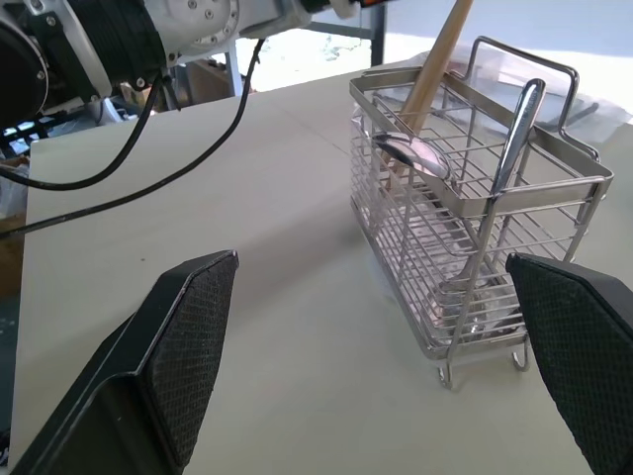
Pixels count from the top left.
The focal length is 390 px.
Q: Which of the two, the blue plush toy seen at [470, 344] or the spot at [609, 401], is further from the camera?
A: no blue plush toy in this image
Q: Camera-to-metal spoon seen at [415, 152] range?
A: 20.1 centimeters
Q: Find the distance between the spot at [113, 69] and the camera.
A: 24.4 centimeters
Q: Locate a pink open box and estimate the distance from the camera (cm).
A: not found
